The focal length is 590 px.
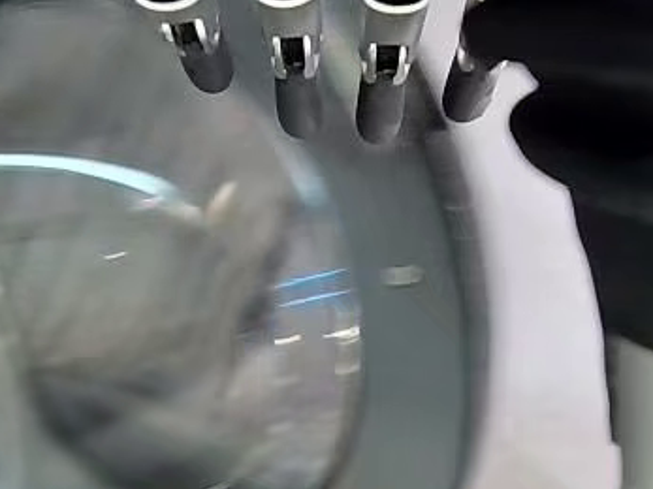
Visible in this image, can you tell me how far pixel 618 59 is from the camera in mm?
50

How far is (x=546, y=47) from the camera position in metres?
0.06

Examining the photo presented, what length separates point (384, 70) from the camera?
158 millimetres

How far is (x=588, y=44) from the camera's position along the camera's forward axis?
0.05m

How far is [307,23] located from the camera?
14.9cm

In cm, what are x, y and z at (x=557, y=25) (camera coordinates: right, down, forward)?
(2.2, -2.0, 5.4)

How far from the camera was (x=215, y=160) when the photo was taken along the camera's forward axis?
9.80 inches

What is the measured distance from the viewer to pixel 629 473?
0.07 meters

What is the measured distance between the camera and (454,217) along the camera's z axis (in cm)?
20.4

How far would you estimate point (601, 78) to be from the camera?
0.174ft
